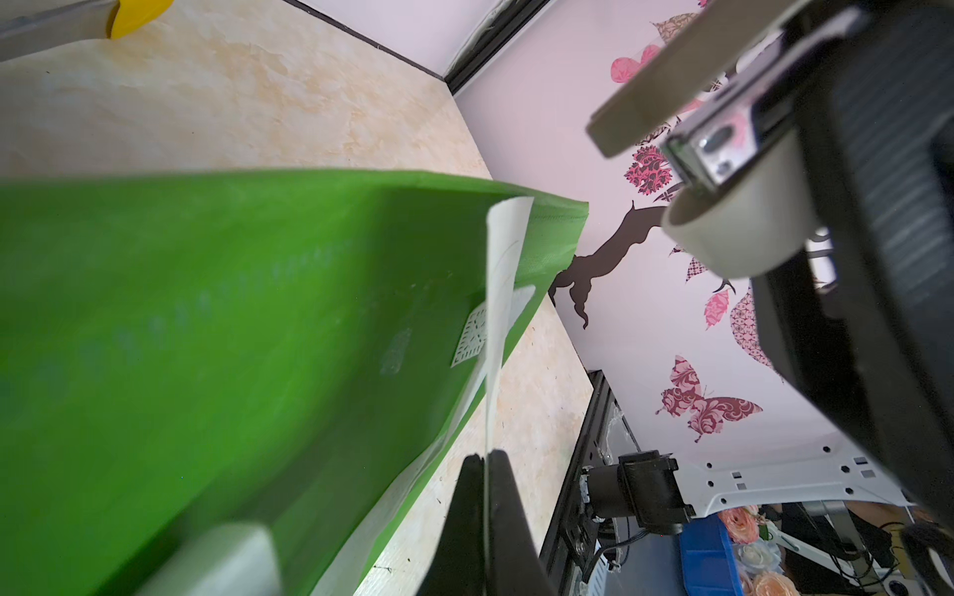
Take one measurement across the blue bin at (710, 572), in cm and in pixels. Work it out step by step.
Physical size ≈ 9.8 cm
Opposite edges: (682, 566), (732, 554)
Size in pixels = √((732 − 682)² + (566 − 554)²) = 51 px
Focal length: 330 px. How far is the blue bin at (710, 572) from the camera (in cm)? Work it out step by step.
Depth = focal length × physical size ÷ size in pixels = 330 × 9.8 ÷ 51 = 63.4 cm
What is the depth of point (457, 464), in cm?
35.0
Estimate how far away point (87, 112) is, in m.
0.217
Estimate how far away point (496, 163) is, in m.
0.820
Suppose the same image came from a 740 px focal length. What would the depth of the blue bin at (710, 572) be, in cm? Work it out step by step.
Depth = focal length × physical size ÷ size in pixels = 740 × 9.8 ÷ 51 = 142.2 cm
